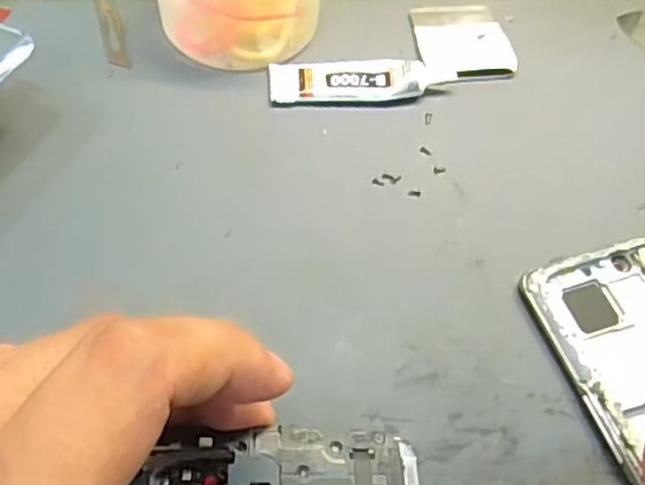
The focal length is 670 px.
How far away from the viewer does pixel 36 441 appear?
0.099 metres

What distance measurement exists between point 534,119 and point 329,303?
0.112m

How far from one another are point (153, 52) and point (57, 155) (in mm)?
59

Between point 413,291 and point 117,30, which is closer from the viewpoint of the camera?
point 413,291

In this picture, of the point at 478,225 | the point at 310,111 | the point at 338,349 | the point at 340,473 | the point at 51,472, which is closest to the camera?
the point at 51,472

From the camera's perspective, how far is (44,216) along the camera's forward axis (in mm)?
215

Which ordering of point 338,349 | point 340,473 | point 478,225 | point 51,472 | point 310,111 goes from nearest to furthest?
point 51,472 → point 340,473 → point 338,349 → point 478,225 → point 310,111

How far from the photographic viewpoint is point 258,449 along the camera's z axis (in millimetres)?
157

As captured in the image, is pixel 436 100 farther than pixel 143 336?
Yes

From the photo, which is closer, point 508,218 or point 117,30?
point 508,218

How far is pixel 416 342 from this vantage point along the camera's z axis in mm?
200

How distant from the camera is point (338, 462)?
15.9 centimetres

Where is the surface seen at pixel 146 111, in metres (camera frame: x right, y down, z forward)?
(-0.064, -0.047, 0.244)

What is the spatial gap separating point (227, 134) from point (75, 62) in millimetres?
67

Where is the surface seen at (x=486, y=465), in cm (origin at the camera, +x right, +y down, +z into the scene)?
(4.4, 6.0, 18.2)

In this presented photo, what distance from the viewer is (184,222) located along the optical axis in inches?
8.58

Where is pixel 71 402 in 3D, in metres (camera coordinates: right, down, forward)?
(-0.038, 0.024, 0.102)

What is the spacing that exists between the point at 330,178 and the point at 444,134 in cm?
4.8

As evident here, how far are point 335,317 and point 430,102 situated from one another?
99 millimetres

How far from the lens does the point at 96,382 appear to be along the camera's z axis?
0.344 ft

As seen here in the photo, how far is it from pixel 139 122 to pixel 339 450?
14.1 centimetres

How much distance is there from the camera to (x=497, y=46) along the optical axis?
0.876ft

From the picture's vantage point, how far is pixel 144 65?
0.841 ft
